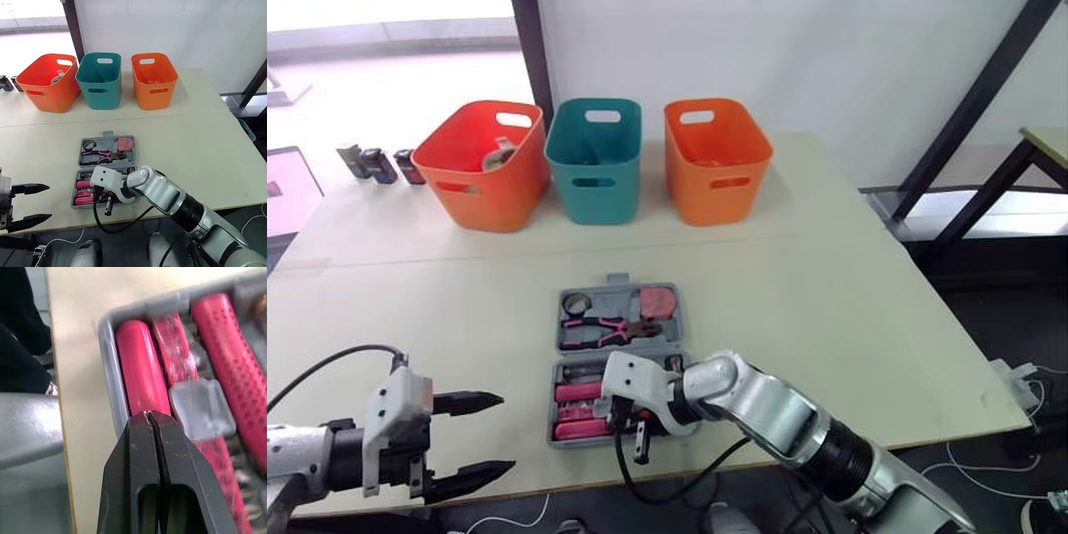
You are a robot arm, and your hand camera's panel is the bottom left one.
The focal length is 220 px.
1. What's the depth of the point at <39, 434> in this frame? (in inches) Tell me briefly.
The point at <39, 434> sits 10.9 in from the camera.
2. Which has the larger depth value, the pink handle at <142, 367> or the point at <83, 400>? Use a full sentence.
Seen from the camera, of the pink handle at <142, 367> and the point at <83, 400> the further one is the point at <83, 400>.
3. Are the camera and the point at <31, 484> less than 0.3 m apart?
nope
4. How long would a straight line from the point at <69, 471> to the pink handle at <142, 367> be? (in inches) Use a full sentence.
In the real scene, the point at <69, 471> and the pink handle at <142, 367> are separated by 3.1 in, point to point.
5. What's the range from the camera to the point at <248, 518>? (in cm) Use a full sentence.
The estimated depth of the point at <248, 518> from the camera is 9.9 cm.
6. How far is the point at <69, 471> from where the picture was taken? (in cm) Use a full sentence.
Measured from the camera, the point at <69, 471> is 13.4 cm away.
